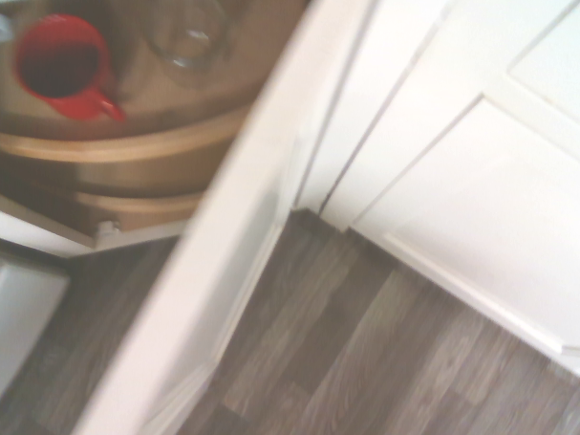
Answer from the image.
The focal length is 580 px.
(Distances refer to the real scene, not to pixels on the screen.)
the point at column 353, row 346 distance from the point at column 376, row 357 = 0.045 meters.
the point at column 426, row 233 distance from the point at column 543, row 228 = 0.231 meters.
the point at column 288, row 79 distance from the point at column 237, row 36 = 0.405 meters.
farther item, the point at column 376, row 357 vs the point at column 237, row 36 = The point at column 376, row 357.
further back: the point at column 426, row 233 or the point at column 353, row 346 = The point at column 353, row 346.
